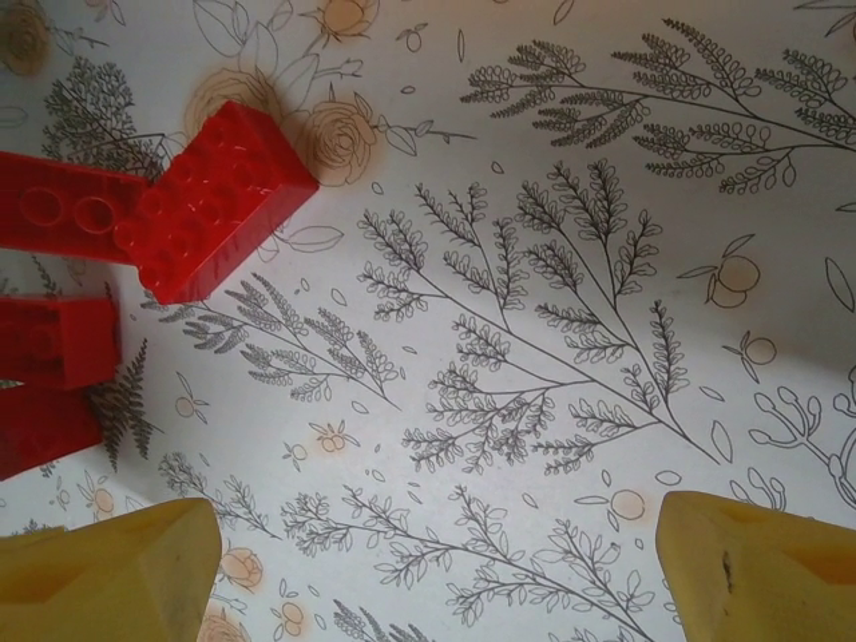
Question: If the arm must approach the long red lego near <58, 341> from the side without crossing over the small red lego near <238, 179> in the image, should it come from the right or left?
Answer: left

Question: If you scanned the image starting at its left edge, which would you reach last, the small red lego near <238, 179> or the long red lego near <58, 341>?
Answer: the small red lego

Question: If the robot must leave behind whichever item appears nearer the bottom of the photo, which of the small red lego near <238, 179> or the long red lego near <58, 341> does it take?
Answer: the small red lego

